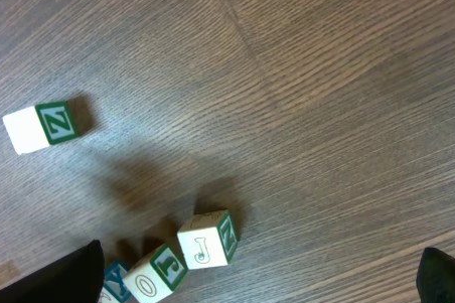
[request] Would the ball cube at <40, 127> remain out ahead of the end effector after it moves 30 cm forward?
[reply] No.
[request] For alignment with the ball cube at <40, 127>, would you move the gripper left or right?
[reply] Left.
